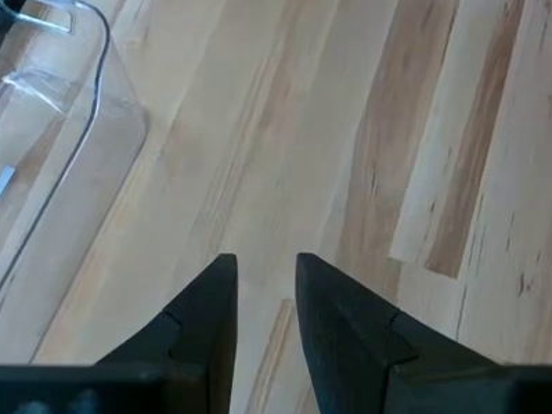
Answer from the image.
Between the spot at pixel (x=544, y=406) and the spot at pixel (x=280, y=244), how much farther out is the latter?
The gap is 273 millimeters.
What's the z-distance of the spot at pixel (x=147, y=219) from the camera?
322 millimeters or so.
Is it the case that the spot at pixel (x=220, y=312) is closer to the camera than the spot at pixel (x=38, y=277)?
yes
